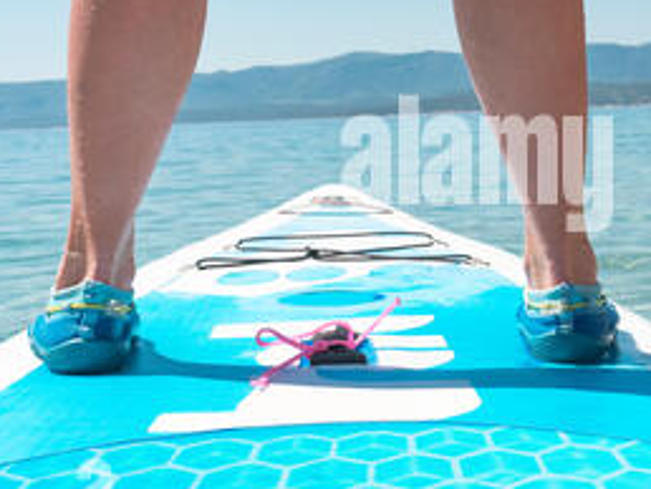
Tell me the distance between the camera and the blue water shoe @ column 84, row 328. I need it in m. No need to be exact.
1.4 m
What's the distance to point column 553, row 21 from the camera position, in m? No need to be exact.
1.4 m
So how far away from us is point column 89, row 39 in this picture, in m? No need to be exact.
1.3 m
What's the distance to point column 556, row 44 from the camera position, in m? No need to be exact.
1.4 m
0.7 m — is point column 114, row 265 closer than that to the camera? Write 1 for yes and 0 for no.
0
